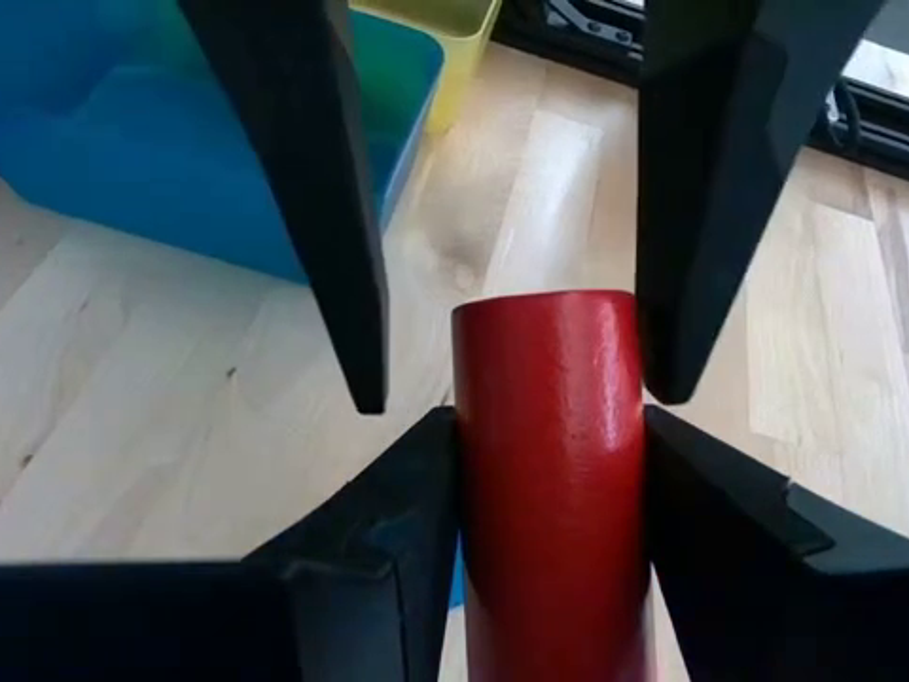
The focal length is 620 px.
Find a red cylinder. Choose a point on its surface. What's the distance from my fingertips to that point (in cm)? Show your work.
Where the fingertips would meet: pixel (540, 447), depth ~ 10.9 cm
Red cylinder: pixel (548, 372), depth ~ 8.6 cm
Forward = object depth - fingertip depth = 8.6 - 10.9 = -2.3 cm
Right of the fingertips ~ -0.1 cm
Down from the fingertips ~ -1.4 cm
Total distance = sqrt(forward**2 + right**2 + down**2) = sqrt((-2.3)**2 + (-0.1)**2 + (-1.4)**2) = 2.7 cm
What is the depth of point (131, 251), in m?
0.278
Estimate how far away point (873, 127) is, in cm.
45.6
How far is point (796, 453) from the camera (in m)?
0.295
